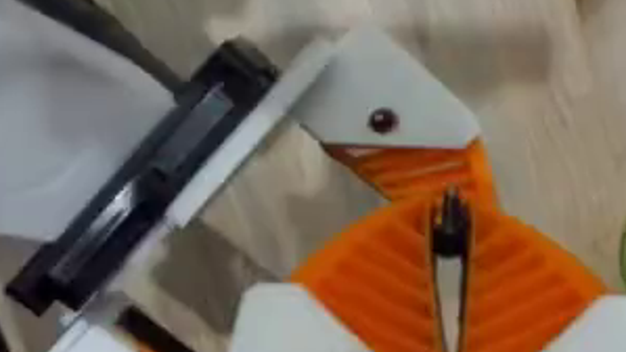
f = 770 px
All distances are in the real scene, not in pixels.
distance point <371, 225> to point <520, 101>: 267 mm
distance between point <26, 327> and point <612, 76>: 355 mm
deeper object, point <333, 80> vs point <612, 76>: point <612, 76>
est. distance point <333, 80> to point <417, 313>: 99 mm
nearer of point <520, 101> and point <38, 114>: point <38, 114>
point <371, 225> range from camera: 178 mm
